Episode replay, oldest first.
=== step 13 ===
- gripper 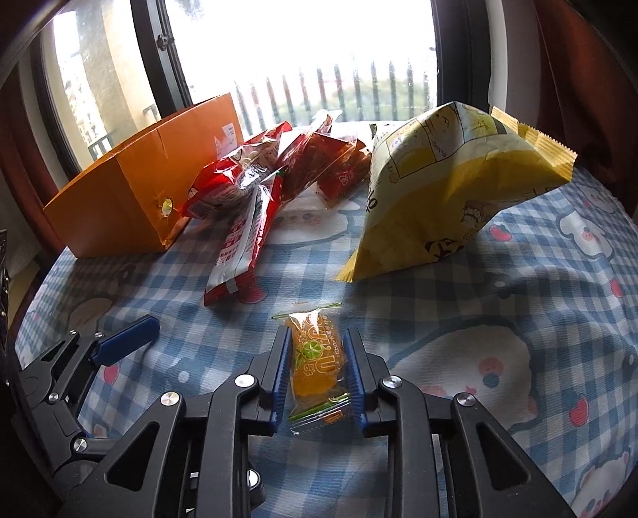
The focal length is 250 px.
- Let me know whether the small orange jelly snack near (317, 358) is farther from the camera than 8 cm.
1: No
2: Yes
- 2
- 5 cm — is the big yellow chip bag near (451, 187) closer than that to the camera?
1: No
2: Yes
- 1
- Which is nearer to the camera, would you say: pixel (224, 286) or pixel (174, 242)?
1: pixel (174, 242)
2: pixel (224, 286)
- 2
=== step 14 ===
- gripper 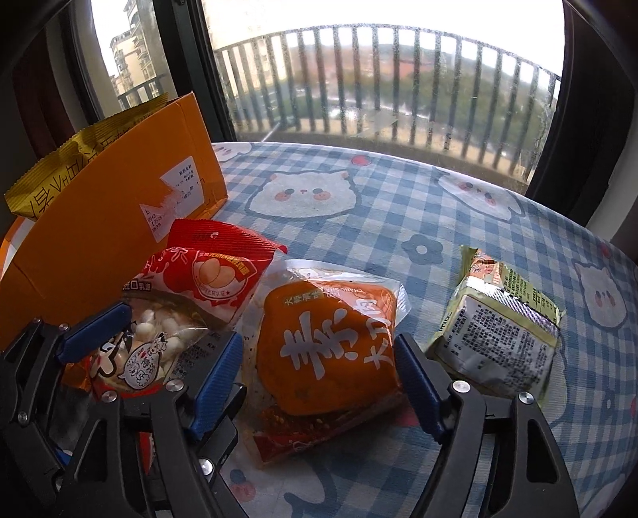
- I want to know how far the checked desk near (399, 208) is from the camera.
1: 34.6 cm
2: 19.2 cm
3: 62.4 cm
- 2
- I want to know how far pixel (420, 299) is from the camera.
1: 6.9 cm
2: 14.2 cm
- 2
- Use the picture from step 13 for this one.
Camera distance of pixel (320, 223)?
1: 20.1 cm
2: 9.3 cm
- 1
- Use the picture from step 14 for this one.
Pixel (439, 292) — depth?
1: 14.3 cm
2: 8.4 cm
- 1
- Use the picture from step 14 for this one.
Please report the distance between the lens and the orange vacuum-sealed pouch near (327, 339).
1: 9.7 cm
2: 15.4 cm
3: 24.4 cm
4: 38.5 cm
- 1
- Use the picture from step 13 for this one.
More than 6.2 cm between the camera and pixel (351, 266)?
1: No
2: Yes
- 2
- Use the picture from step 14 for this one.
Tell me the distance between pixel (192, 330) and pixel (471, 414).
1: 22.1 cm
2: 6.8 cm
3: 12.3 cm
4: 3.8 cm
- 3
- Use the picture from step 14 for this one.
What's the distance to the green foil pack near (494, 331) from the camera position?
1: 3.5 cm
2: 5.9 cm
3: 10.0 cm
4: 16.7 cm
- 3
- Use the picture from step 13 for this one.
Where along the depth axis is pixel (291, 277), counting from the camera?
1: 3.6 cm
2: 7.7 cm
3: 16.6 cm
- 3
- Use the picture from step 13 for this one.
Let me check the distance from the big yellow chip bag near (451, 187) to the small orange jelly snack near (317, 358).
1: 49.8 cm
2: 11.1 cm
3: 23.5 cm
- 2
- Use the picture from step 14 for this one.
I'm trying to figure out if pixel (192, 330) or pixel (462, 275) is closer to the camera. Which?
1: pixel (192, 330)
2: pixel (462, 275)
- 1
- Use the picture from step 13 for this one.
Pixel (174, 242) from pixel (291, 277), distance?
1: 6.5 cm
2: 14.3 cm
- 2
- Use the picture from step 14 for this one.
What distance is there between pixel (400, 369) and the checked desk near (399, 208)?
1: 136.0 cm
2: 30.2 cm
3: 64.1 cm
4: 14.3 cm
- 4
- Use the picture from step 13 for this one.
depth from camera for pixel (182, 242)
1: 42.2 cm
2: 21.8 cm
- 2
